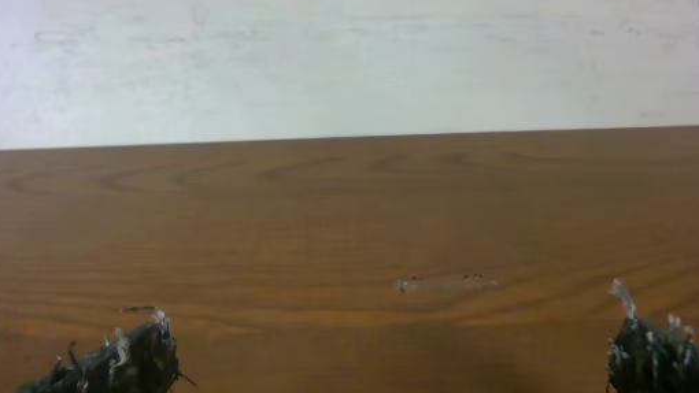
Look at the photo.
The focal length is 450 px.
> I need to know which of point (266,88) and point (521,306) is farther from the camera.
Point (266,88)
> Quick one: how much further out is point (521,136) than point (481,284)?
Roughly 0.243 meters
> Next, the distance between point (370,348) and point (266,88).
Roughly 0.401 meters
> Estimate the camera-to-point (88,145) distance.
Roughly 0.648 meters
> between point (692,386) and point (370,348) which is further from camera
Point (370,348)
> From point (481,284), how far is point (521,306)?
Roughly 0.036 meters
